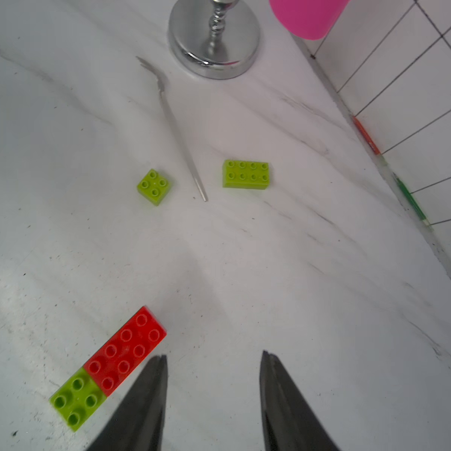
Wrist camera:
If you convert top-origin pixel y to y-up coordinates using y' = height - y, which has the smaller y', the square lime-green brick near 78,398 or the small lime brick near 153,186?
the square lime-green brick
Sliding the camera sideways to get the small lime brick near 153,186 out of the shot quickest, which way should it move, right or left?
right
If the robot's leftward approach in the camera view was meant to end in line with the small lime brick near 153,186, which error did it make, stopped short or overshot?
stopped short
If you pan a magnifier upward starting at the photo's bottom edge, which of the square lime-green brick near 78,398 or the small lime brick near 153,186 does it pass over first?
the square lime-green brick
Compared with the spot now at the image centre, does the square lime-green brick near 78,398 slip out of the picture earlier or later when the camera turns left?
later
